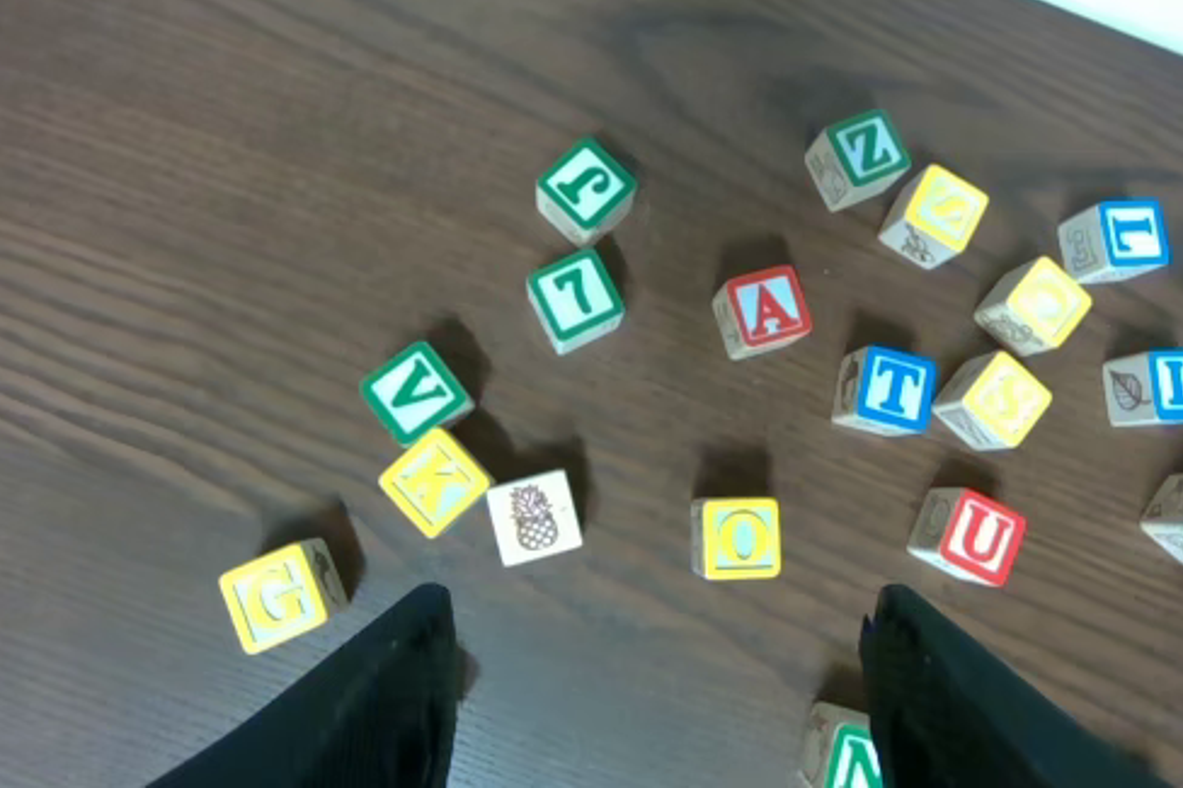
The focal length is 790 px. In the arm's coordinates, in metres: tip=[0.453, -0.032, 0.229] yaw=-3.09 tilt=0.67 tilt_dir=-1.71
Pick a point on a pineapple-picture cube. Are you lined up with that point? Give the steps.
Pineapple-picture cube: at (529, 505)
Spot straight below the gripper: (570, 549)
Error right in the image ≈ -0.016 m
Error up in the image ≈ 0.016 m
Image right, in the arm's axes = (cos(yaw), sin(yaw)) = (cos(-3.09), sin(-3.09)) = (-0.999, -0.052)
Image up, in the arm's axes = (-sin(yaw), cos(yaw)) = (0.052, -0.999)
Move = error right × image right + error up × image up = -0.016 × (-0.999, -0.052) + 0.016 × (0.052, -0.999) = (0.017, -0.015) m
New position = tip + move = (0.453, -0.032) + (0.017, -0.015) = (0.470, -0.047) m
Distance to move = √(0.017² + (-0.015)²) = 0.023 m
Lined up (within 0.02 m)? 0.023 ≥ 0.02, so no
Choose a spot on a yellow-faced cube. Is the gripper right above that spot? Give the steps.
Yellow-faced cube: at (437, 481)
Spot straight below the gripper: (570, 549)
Error right in the image ≈ -0.050 m
Error up in the image ≈ 0.025 m
Image right, in the arm's axes = (cos(yaw), sin(yaw)) = (cos(-3.09), sin(-3.09)) = (-0.999, -0.052)
Image up, in the arm's axes = (-sin(yaw), cos(yaw)) = (0.052, -0.999)
Move = error right × image right + error up × image up = -0.050 × (-0.999, -0.052) + 0.025 × (0.052, -0.999) = (0.051, -0.022) m
New position = tip + move = (0.453, -0.032) + (0.051, -0.022) = (0.504, -0.054) m
Distance to move = √(0.051² + (-0.022)²) = 0.056 m
Lined up (within 0.02 m)? 0.056 ≥ 0.02, so no
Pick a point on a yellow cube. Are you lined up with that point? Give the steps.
Yellow cube: at (733, 520)
Spot straight below the gripper: (570, 549)
Error right in the image ≈ 0.062 m
Error up in the image ≈ 0.011 m
Image right, in the arm's axes = (cos(yaw), sin(yaw)) = (cos(-3.09), sin(-3.09)) = (-0.999, -0.052)
Image up, in the arm's axes = (-sin(yaw), cos(yaw)) = (0.052, -0.999)
Move = error right × image right + error up × image up = 0.062 × (-0.999, -0.052) + 0.011 × (0.052, -0.999) = (-0.061, -0.014) m
New position = tip + move = (0.453, -0.032) + (-0.061, -0.014) = (0.392, -0.046) m
Distance to move = √((-0.061)² + (-0.014)²) = 0.063 m
Lined up (within 0.02 m)? 0.063 ≥ 0.02, so no
